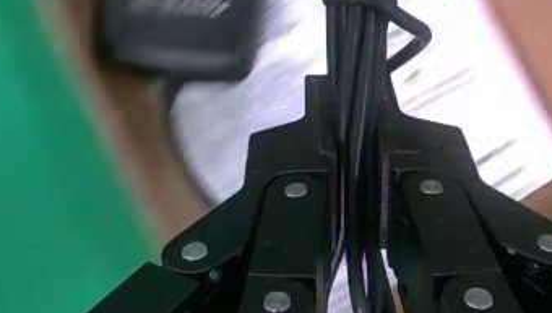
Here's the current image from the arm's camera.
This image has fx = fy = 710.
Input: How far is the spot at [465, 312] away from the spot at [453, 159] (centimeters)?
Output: Roughly 4.0 cm.
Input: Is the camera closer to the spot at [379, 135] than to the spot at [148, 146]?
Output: yes
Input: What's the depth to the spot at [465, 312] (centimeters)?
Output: It's roughly 8.8 cm from the lens.
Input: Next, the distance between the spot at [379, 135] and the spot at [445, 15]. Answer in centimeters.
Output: Roughly 16.4 cm.
